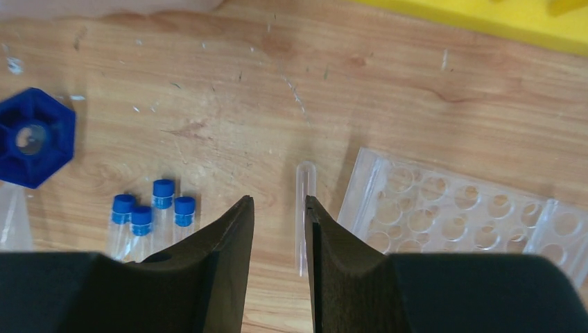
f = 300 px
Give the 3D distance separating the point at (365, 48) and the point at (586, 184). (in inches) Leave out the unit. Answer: 6.5
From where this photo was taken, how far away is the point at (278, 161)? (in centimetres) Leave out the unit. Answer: 19.2
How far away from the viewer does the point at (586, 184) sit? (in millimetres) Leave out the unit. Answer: 188
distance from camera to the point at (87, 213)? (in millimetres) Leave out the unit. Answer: 204
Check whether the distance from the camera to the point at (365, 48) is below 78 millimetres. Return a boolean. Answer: False
